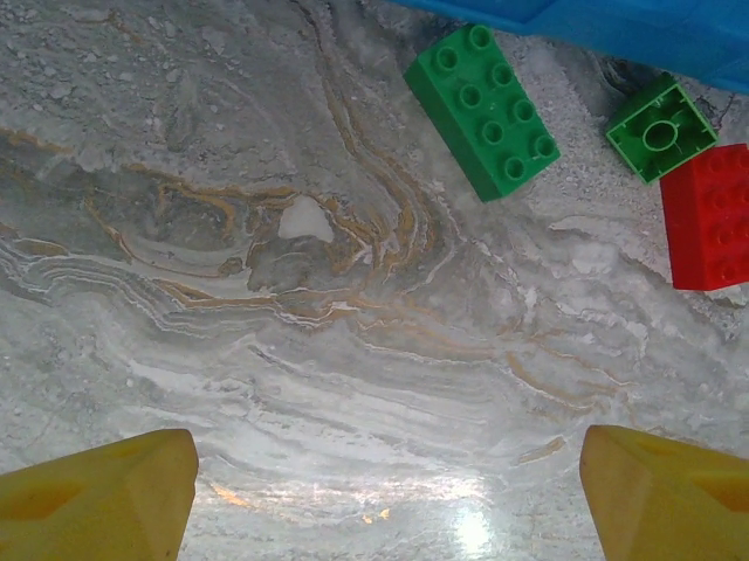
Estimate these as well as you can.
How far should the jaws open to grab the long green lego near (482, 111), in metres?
approximately 0.036 metres
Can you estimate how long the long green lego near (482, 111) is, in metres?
approximately 0.064 metres
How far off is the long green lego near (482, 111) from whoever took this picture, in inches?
approximately 7.0 inches
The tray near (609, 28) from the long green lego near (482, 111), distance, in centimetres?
approximately 5.1 centimetres
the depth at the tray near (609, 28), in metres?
approximately 0.163 metres
